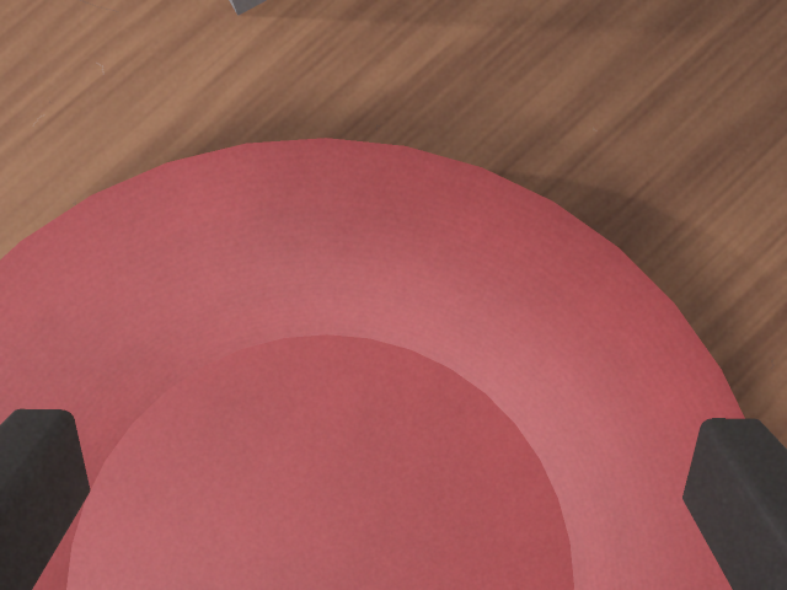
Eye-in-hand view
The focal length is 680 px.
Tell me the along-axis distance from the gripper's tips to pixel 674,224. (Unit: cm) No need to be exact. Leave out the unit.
10
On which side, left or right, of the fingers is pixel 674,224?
right
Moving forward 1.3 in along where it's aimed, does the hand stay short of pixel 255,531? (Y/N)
Y
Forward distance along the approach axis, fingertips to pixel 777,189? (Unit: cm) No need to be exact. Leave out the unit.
10
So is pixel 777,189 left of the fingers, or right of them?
right
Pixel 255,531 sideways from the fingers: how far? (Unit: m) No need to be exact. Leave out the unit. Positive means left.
0.03
